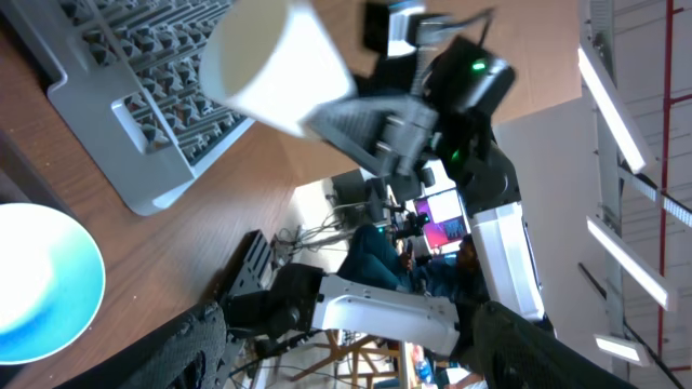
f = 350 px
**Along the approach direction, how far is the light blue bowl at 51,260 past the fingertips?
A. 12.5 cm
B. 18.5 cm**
B. 18.5 cm

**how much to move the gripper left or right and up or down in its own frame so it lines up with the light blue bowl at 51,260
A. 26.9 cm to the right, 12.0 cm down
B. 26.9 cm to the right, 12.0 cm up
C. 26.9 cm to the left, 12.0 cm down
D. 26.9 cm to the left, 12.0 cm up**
C. 26.9 cm to the left, 12.0 cm down

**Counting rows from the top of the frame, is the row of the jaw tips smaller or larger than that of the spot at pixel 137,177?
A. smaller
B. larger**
B. larger

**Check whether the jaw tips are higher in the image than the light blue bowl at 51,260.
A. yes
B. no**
B. no

